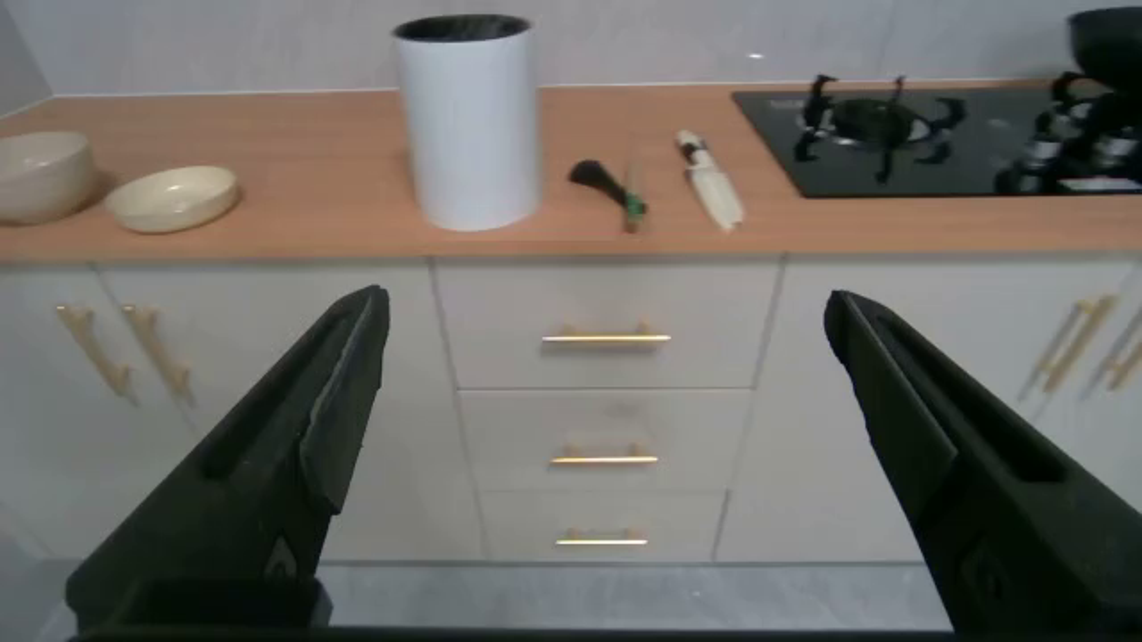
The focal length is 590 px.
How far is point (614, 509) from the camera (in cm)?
89.3
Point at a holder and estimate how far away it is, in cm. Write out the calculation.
Pixel: (468, 122)
Edge pixels: (407, 129), (538, 115)
Apparent size = sqrt((538 - 407)**2 + (129 - 115)**2) = 132 px
Actual size ~ 12.8 cm
Distance from the camera = focal length * actual size / apparent size = 590 * 12.8 / 132 = 57.2 cm
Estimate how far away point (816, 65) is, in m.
1.011
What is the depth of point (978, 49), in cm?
99.8
